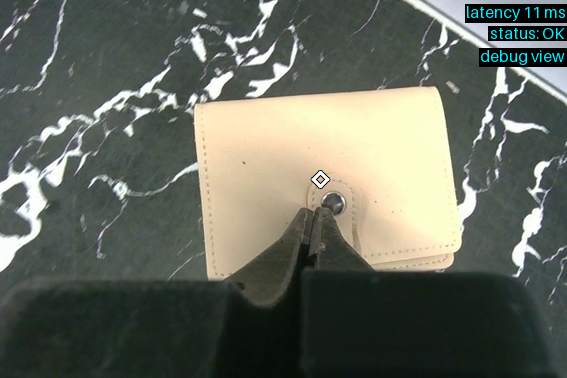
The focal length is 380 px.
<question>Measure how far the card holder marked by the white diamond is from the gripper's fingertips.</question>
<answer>about 14 millimetres</answer>
